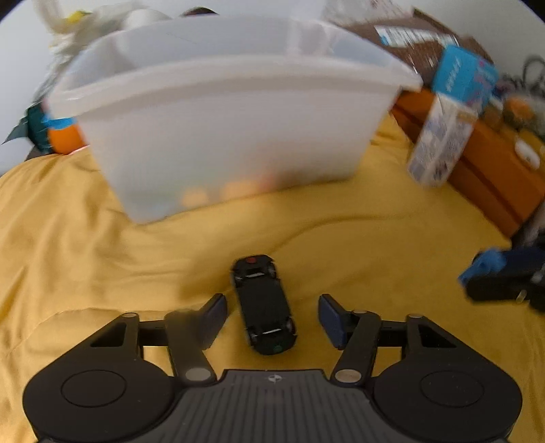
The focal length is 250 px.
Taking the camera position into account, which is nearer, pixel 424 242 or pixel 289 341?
pixel 289 341

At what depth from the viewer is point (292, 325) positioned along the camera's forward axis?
0.142 m

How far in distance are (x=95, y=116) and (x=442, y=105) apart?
0.315 metres

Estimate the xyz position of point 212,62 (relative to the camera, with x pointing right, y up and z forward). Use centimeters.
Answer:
(-2.9, 8.6, 9.7)

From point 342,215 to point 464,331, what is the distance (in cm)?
15.2

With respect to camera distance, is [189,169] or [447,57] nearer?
[189,169]

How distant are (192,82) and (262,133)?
7.1cm

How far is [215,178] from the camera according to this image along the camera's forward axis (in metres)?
0.189

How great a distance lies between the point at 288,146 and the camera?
187mm

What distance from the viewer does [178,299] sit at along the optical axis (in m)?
0.157

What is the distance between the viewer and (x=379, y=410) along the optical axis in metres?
0.047

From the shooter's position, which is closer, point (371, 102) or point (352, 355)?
point (352, 355)

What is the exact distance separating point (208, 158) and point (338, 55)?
20.3 cm

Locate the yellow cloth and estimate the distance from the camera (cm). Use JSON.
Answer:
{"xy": [341, 232], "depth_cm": 20.7}

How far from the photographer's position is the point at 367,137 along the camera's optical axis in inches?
8.31

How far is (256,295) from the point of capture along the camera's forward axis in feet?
0.495

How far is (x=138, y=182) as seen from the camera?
0.526ft

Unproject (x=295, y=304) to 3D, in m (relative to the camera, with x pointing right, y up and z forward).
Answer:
(0.015, -0.042, 0.164)
